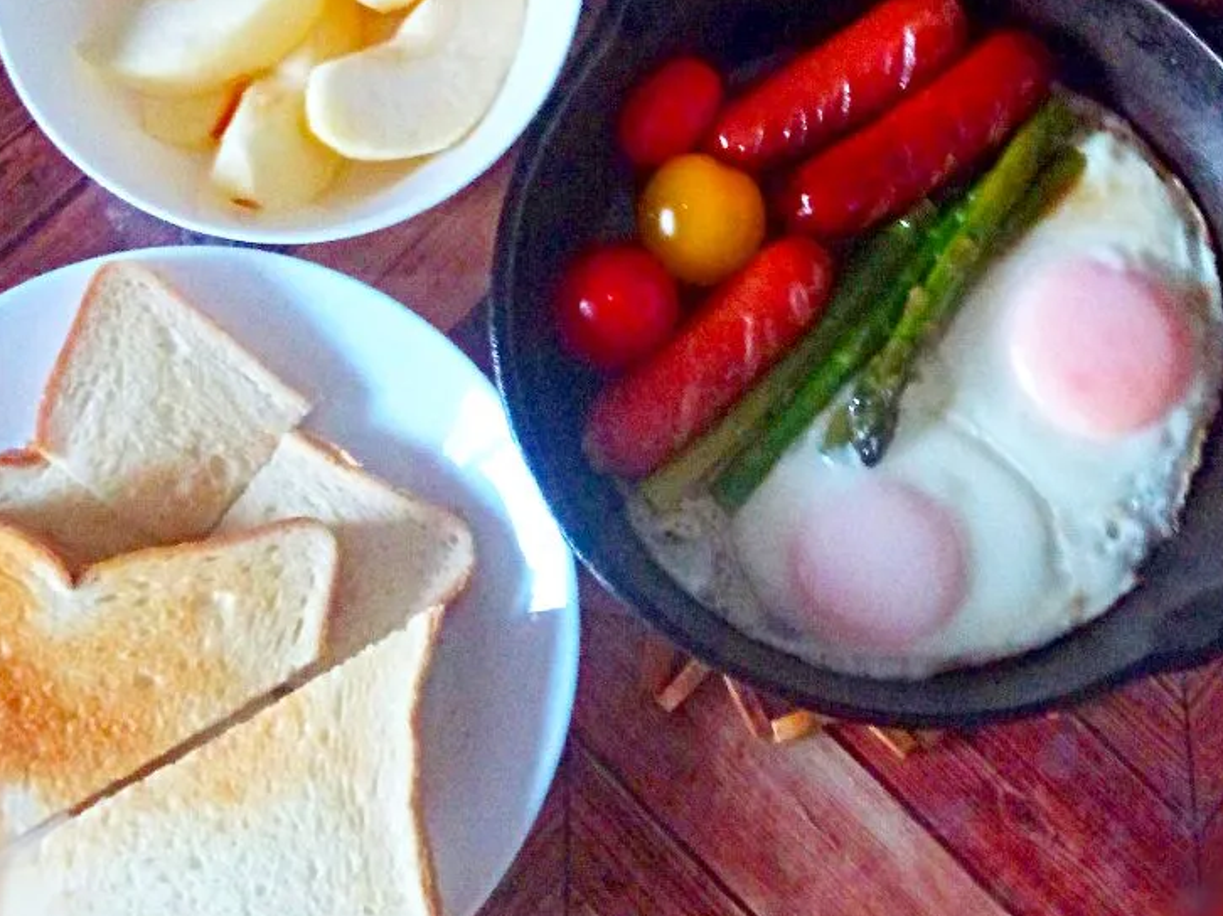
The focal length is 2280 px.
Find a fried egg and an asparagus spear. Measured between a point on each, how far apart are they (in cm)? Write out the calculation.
Fried egg: pixel (996, 447), depth ≈ 57.9 cm
Asparagus spear: pixel (957, 271), depth ≈ 57.7 cm
Difference in the image plane ≈ 4.6 cm
Depth difference = 57.9 − 57.7 = 0.2 cm
Total distance = √(difference in the image plane² + depth difference²) = √(4.6² + 0.2²) = 4.6 cm
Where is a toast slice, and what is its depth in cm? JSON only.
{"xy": [68, 676], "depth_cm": 56.0}
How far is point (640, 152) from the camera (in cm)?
58.6
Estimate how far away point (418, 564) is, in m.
0.569
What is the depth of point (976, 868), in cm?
59.3
